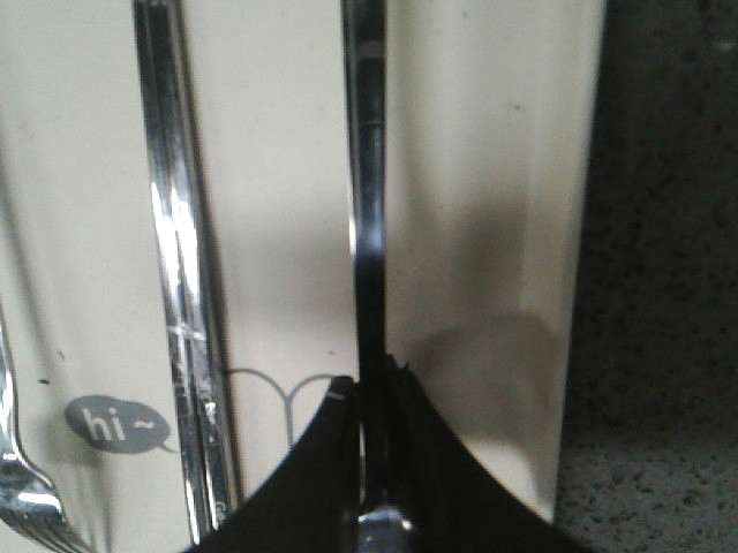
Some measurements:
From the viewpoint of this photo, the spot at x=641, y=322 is 11.6 cm away.
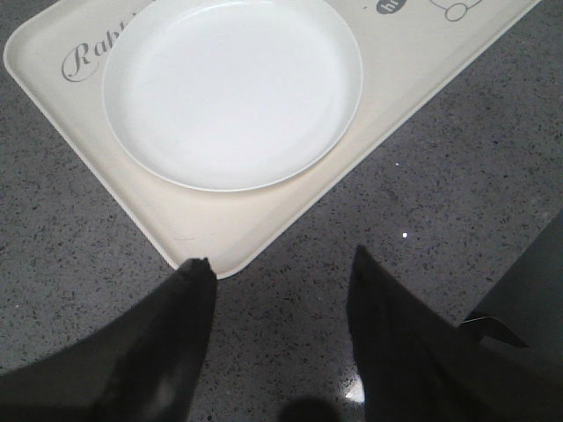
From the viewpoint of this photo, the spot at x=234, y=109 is 31.6 cm away.
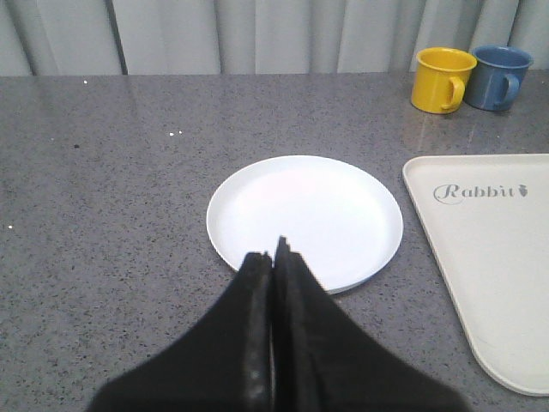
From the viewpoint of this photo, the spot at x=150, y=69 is 69.4 cm away.
